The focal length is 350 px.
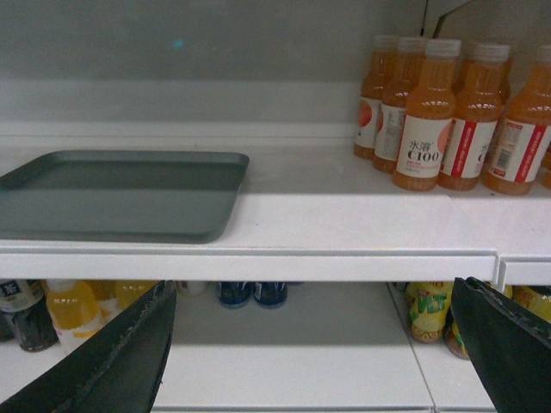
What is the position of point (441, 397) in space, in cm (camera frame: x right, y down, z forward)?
(25.4, 29.6, 54.8)

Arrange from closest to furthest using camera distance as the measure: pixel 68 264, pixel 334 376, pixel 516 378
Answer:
pixel 516 378
pixel 68 264
pixel 334 376

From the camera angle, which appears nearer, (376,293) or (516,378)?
(516,378)

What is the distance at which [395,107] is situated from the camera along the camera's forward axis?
520 millimetres

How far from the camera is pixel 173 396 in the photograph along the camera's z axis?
0.547m

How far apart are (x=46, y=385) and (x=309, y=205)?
16.58 inches

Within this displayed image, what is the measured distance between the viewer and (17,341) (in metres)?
0.633

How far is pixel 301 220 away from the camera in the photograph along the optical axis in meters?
0.437

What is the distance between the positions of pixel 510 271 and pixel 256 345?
16.96 inches

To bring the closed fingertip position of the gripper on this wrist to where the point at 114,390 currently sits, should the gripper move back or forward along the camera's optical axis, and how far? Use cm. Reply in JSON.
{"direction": "back", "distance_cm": 3.3}

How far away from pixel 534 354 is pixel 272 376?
56.6 centimetres

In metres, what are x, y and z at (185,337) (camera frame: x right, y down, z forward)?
(-0.183, 0.235, 0.644)

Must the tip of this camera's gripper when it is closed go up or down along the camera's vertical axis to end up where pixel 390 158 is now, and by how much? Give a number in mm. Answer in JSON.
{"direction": "up", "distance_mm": 110}

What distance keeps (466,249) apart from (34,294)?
660mm

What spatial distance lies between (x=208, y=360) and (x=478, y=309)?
0.594 meters

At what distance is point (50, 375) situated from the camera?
0.208 ft

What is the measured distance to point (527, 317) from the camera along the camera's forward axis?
0.081 metres

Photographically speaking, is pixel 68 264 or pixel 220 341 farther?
pixel 220 341

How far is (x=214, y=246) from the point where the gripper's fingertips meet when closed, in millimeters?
296

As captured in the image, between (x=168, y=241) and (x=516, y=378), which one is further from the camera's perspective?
(x=168, y=241)

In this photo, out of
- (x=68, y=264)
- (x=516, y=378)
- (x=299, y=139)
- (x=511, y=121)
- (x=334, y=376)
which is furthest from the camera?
(x=299, y=139)

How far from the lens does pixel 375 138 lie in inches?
22.62

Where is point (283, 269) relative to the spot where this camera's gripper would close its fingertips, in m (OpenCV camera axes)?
(-0.008, 0.039, 0.275)

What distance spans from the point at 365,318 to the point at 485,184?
334 millimetres

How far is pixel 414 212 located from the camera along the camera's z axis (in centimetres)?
45.8

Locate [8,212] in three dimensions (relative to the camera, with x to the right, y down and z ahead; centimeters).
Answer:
(-36.0, 0.0, 44.7)

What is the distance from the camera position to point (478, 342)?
89 millimetres
